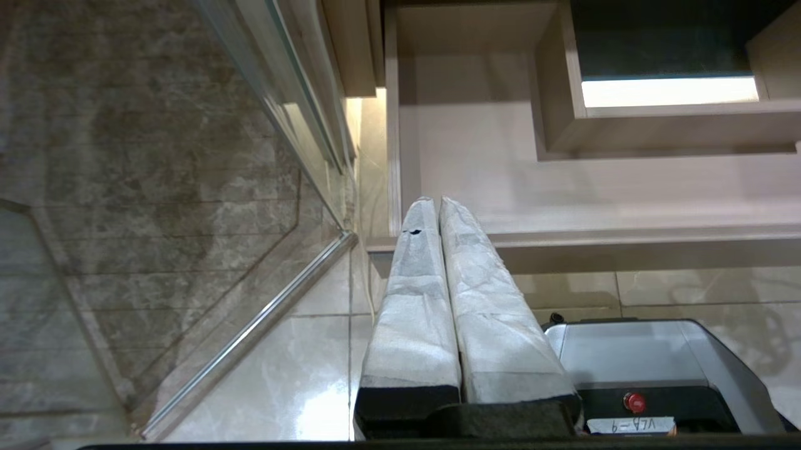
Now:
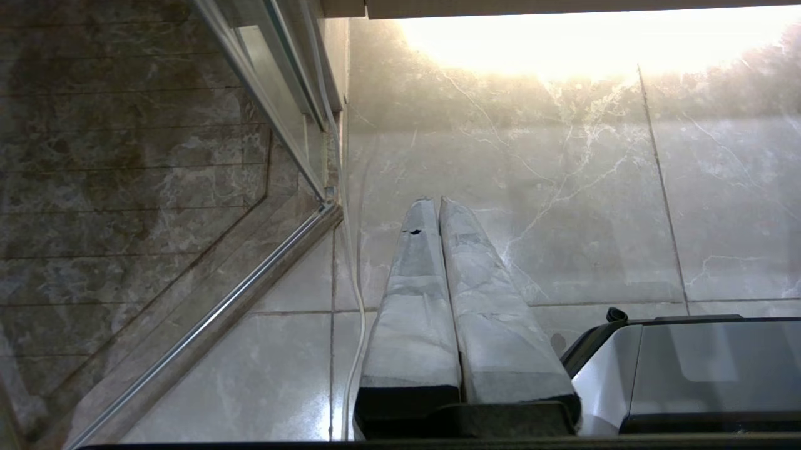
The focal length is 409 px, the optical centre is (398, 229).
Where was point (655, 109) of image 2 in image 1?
hidden
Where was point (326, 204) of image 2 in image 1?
[345, 232]
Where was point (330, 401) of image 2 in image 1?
[349, 383]
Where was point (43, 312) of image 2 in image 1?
[128, 315]
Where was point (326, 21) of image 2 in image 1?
[346, 100]
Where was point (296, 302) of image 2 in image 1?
[322, 307]
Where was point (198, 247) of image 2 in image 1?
[245, 265]
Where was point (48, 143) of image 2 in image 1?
[124, 182]
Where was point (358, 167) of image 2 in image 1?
[368, 201]
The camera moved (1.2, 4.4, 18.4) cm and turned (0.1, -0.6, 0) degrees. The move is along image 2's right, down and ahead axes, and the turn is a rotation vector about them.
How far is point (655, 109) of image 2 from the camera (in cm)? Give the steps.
In image 1: hidden, so can't triangulate
Estimated depth ≈ 68.4 cm
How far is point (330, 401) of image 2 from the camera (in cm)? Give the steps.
In image 1: (349, 383)
Lens distortion: small
Without the rotation = (349, 383) rotated by (-0.1, 0.6, 0) degrees = (353, 384)
Parallax in x = 353 - 330 = 23 px
Pixels from centre = 353 - 398 = -45 px
Depth = (focal length × move right - pixels from centre × move ahead) / parallax = (409 × 1.2 - (-45) × 18.4) / 23 = (490.8 - (-828)) / 23 = 1318.8 / 23 = 57.3 cm
